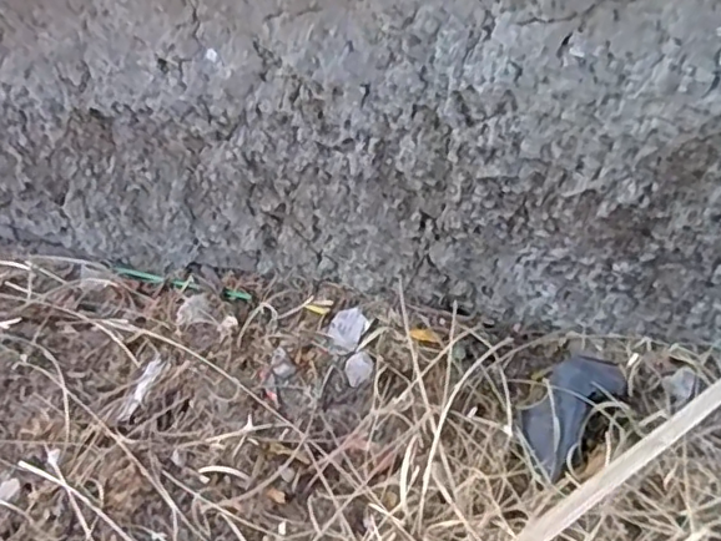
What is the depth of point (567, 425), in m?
0.939
